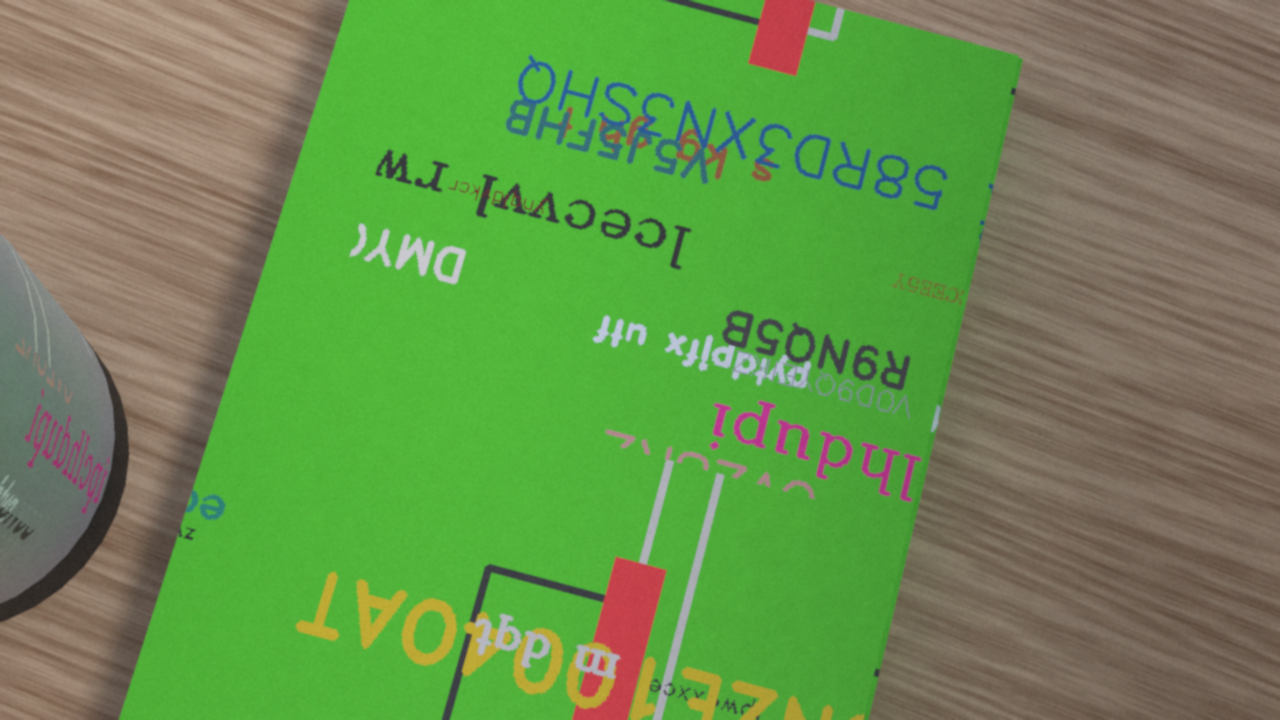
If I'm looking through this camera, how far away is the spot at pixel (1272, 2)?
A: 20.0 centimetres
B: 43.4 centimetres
B: 43.4 centimetres
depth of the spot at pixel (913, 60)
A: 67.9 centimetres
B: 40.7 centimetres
B: 40.7 centimetres
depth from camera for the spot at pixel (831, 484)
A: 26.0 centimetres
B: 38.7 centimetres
B: 38.7 centimetres
